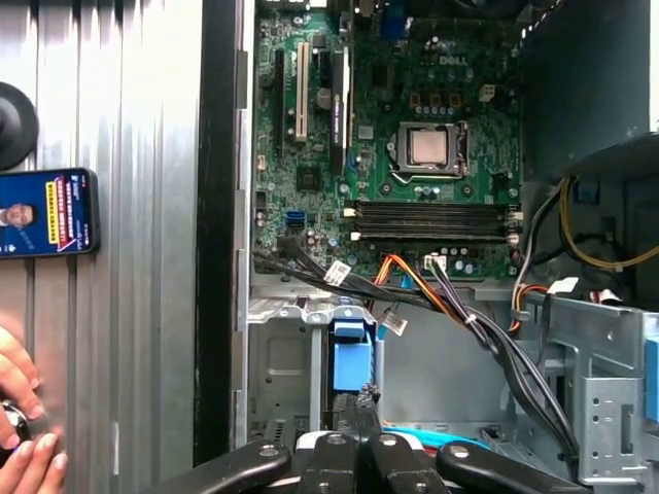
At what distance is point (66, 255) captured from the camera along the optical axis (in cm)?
38.2

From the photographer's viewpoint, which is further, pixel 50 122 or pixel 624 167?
pixel 50 122

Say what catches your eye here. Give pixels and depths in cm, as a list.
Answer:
- silver drive cage (278, 361): 38.3 cm
- disk (351, 355): 23.1 cm
- phone (46, 211): 36.9 cm
- motherboard (412, 134): 37.1 cm

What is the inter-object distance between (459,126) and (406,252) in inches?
5.07

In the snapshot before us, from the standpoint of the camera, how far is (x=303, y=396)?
38.2 centimetres

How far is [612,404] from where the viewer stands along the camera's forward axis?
228mm

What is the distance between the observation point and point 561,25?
1.074ft

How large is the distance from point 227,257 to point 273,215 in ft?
0.528

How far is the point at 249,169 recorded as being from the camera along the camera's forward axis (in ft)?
0.729

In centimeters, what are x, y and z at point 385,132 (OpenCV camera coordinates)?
(5.1, -11.0, 37.4)

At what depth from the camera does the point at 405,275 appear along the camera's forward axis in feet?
1.109

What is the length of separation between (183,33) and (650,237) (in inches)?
18.49

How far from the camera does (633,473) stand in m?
0.230

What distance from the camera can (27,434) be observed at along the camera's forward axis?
0.368 meters

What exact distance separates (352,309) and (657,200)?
30.7cm

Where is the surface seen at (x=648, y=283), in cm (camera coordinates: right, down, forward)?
(28.3, 2.8, 35.8)

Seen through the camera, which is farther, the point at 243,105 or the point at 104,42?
the point at 104,42

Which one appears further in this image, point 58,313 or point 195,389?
point 58,313
